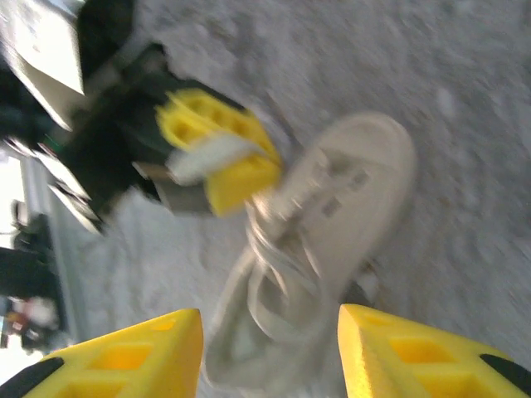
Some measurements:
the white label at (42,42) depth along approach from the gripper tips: 7 cm
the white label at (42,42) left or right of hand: left
